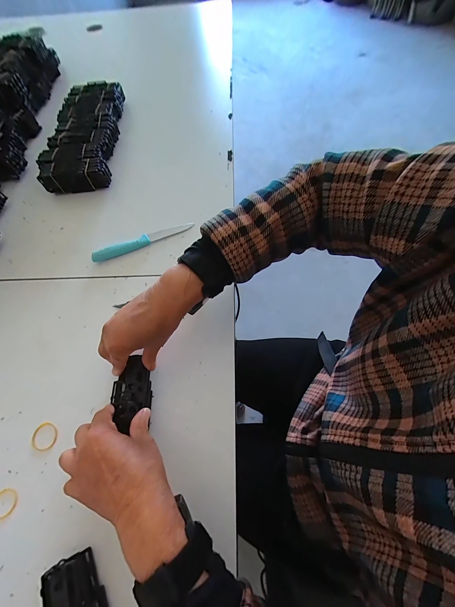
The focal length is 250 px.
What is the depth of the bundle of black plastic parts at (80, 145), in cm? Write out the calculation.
Opposite edges: (90, 82), (69, 193)
Real size across the line of sight: about 25.5 cm
Size in the image = sqrt((90 - 69)^2 + (193 - 82)^2) = 113 px
Distance from the camera = focal length * real size / size in the image = 250 * 25.5 / 113 = 56.4 cm
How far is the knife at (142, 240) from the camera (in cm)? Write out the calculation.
Opposite edges: (91, 259), (194, 223)
Real size across the line of sight: about 19.2 cm
Size in the image = sqrt((194 - 91)^2 + (259 - 223)^2) = 109 px
Distance from the camera = focal length * real size / size in the image = 250 * 19.2 / 109 = 44.0 cm
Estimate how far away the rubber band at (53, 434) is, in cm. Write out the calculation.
Opposite edges: (44, 422), (44, 452)
Real size across the line of sight: about 3.8 cm
Size in the image = 452 - 422 = 30 px
Distance from the camera = focal length * real size / size in the image = 250 * 3.8 / 30 = 31.7 cm
